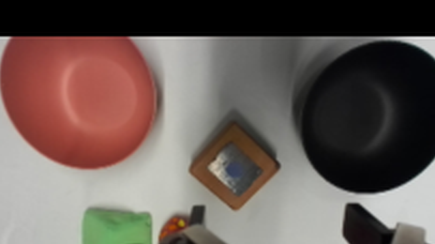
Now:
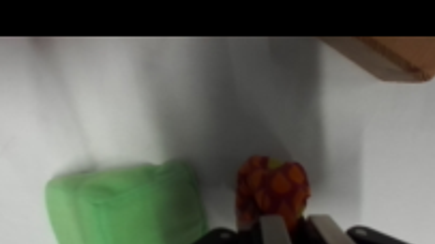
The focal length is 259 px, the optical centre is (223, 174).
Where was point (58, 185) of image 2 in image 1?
[92, 214]
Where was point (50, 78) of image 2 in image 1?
[101, 170]
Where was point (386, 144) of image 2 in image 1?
[232, 225]
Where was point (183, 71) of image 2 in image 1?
[155, 181]
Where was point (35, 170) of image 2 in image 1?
[81, 203]
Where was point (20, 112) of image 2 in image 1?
[83, 180]
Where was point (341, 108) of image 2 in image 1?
[215, 208]
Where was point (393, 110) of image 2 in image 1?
[235, 213]
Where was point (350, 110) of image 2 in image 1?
[218, 209]
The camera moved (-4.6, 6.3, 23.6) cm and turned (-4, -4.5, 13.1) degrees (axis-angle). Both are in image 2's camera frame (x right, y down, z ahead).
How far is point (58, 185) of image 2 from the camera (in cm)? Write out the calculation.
Same point in image 1: (92, 214)
Lens distortion: small
Corrected for the turn = (92, 214) rotated by (4, 4.5, -13.1) degrees = (128, 220)
Parallax in x = 128 - 58 = 70 px
Pixels from centre = 128 - 223 = -95 px
Depth = (focal length * move right - pixels from centre * move ahead) / parallax = (259 * (-4.6) - (-95) * 23.6) / 70 = (-1191.4 - (-2242)) / 70 = 1050.6 / 70 = 15.0 cm
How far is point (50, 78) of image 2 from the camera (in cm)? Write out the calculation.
Same point in image 1: (101, 170)
Lens distortion: small
Corrected for the turn = (101, 170) rotated by (4, 4.5, -13.1) degrees = (125, 177)
Parallax in y = 177 - 78 = 99 px
Pixels from centre = 177 - 174 = 3 px
Depth = (focal length * move down - pixels from centre * move ahead) / parallax = (259 * 6.3 - 3 * 23.6) / 99 = (1631.7 - 70.8) / 99 = 1560.9 / 99 = 15.8 cm
